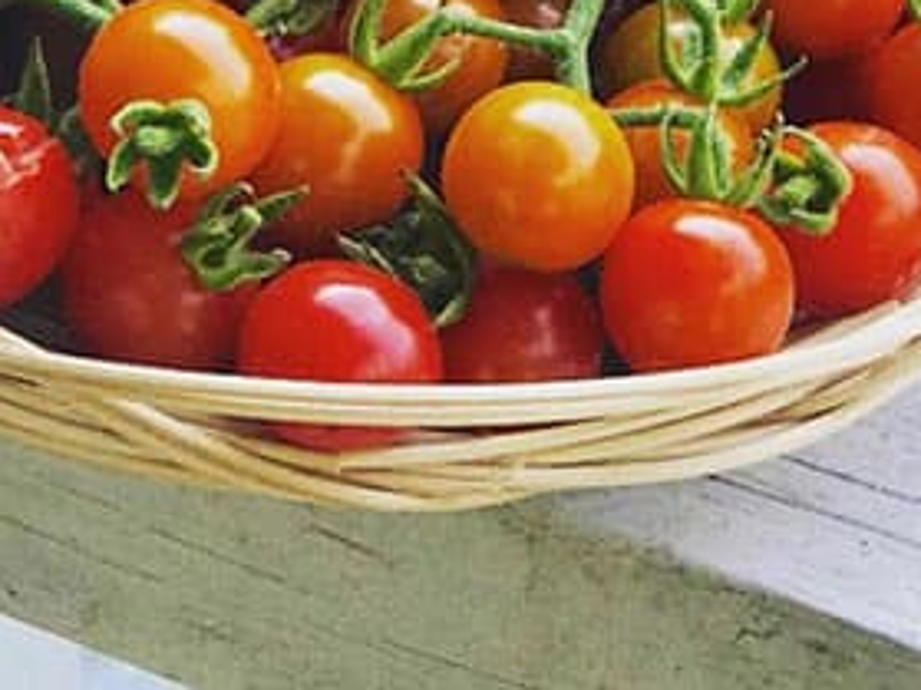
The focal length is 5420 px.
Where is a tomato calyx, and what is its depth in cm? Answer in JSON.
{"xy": [420, 252], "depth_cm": 64.5}
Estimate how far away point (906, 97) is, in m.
0.65
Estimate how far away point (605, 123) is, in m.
0.62
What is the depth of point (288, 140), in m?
0.63
